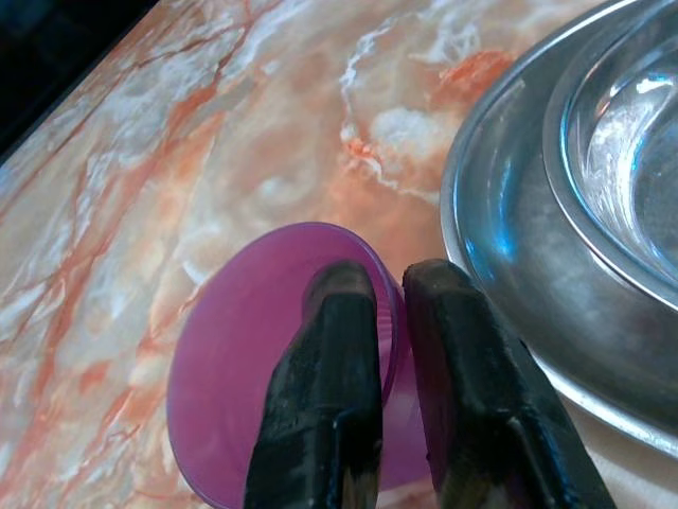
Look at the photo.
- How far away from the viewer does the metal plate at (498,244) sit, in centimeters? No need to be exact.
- 16 cm.
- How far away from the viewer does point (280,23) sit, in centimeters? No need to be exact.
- 38 cm.
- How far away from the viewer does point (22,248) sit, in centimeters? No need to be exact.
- 39 cm.
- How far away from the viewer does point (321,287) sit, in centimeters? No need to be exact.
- 8 cm.
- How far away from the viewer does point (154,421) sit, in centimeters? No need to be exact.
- 21 cm.
